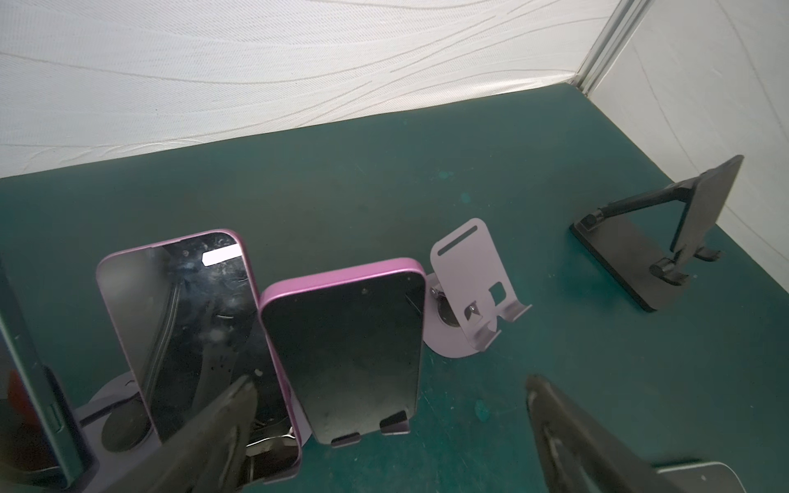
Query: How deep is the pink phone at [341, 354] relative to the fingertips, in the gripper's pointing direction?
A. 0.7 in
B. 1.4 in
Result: B
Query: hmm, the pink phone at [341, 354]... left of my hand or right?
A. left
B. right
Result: A
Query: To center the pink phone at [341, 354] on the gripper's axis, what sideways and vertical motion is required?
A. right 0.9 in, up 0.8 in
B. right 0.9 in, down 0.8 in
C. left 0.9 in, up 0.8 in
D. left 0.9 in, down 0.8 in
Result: D
